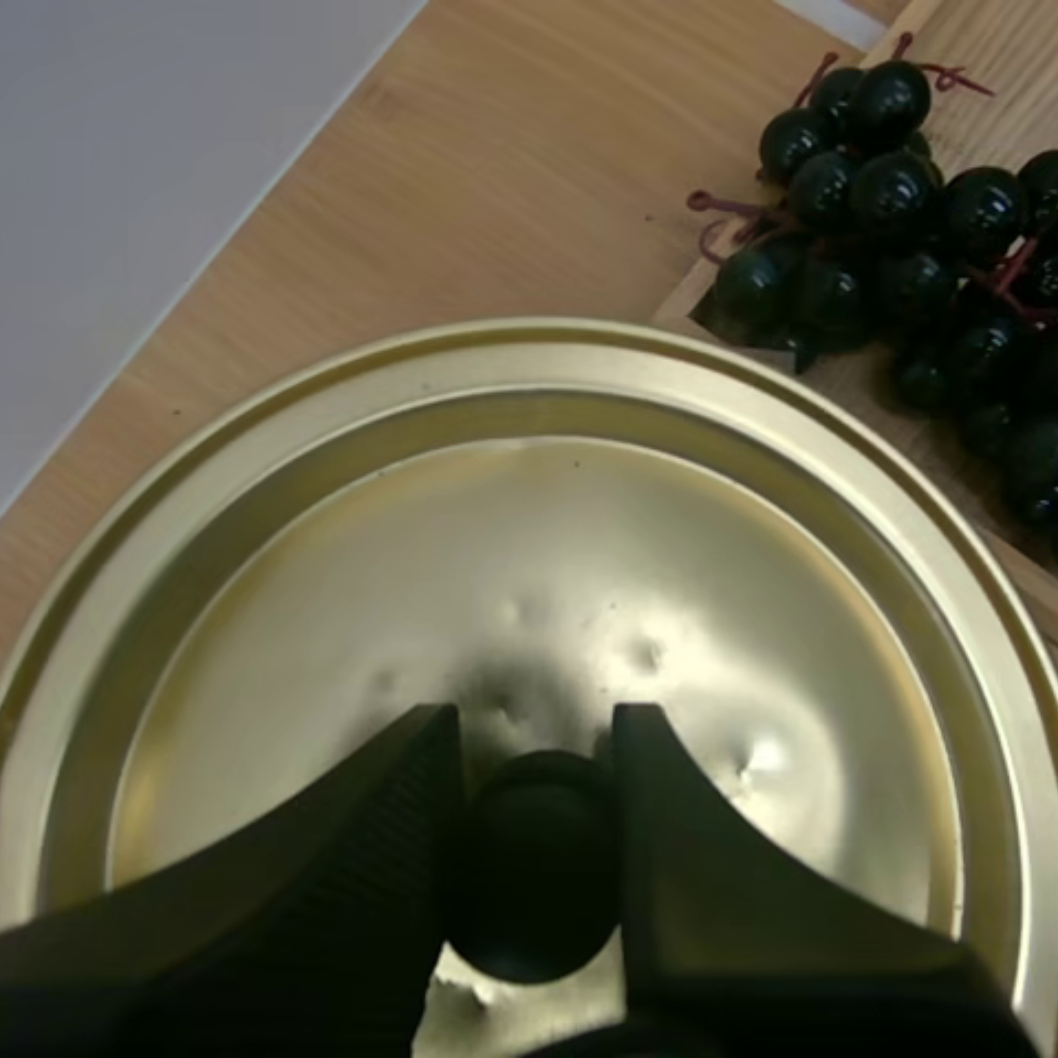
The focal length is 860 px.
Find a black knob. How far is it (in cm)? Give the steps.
Position in the image: (534, 860)
Edges: (532, 752), (532, 984)
Size in the image = 984 − 752 = 232 px
Physical size ≈ 3.1 cm
Depth = focal length × physical size ÷ size in the image = 860 × 3.1 ÷ 232 = 11.5 cm
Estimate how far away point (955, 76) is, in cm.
25.2
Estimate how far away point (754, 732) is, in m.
0.14
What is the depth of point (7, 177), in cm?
31.9
